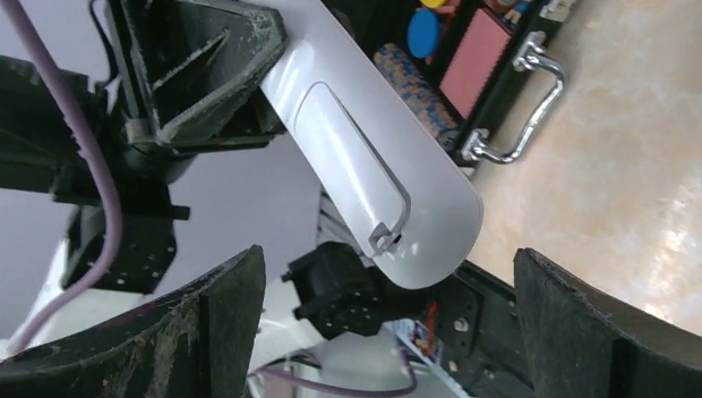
For this image, is the camera closer to pixel (x=196, y=262) or not, when compared with pixel (x=592, y=302)? Answer yes or no.
No.
How much farther than pixel (x=137, y=284) is pixel (x=472, y=160) from the camera?
10.0 cm.
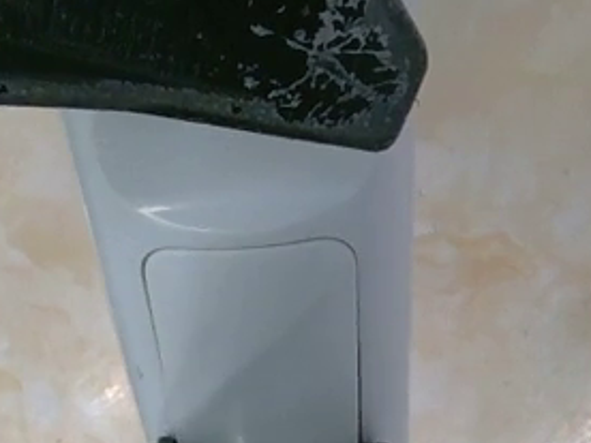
How much farther than pixel (x=373, y=101) is pixel (x=176, y=375) from the camera?
3.1 cm.
